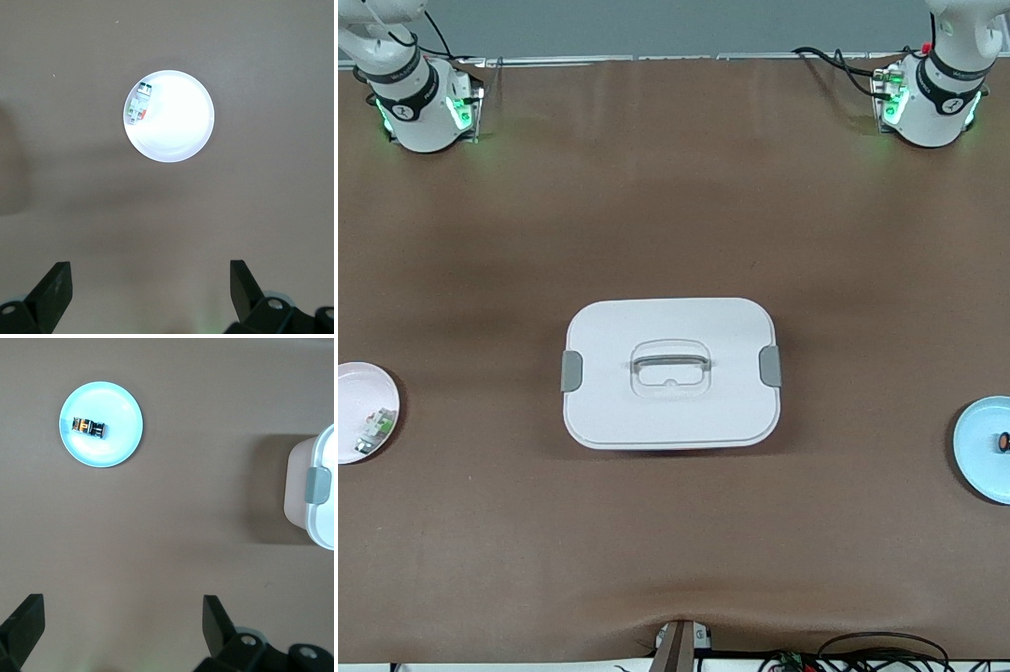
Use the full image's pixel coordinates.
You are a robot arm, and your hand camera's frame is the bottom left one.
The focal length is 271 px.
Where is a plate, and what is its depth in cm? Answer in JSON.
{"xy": [122, 443], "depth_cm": 61.3}
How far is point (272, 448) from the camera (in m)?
0.62
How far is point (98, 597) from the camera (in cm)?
66.5
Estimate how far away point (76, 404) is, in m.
0.60
